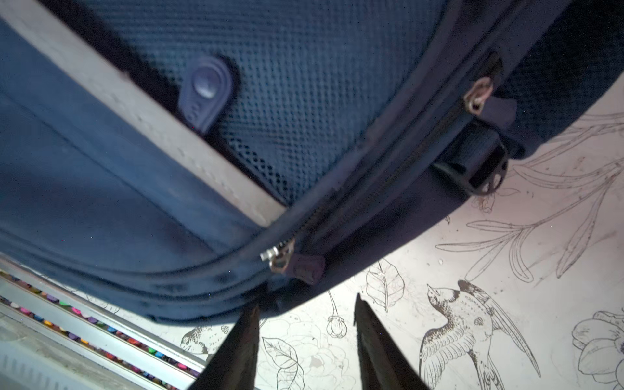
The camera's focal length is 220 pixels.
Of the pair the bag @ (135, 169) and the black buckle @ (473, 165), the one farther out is the black buckle.
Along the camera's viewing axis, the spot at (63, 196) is seven centimetres out.
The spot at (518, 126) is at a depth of eleven centimetres.
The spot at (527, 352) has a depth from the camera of nineteen centimetres.
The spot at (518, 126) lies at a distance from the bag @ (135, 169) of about seventeen centimetres.
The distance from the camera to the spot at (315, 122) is seven centimetres.
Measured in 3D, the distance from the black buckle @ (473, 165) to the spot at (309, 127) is ten centimetres.
